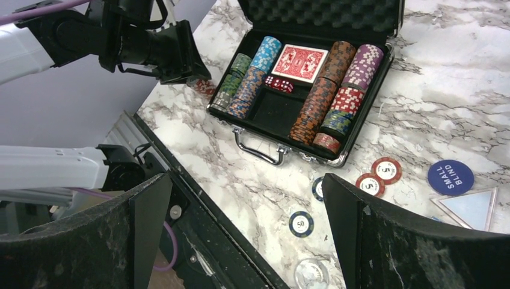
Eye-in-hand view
Operator: Along the direction of approach, how far does the blue round button lie ahead of the tips?
Robot: 100 mm.
Operator: Distance from the jaw tips to the case handle along the approach axis?
Robot: 189 mm.
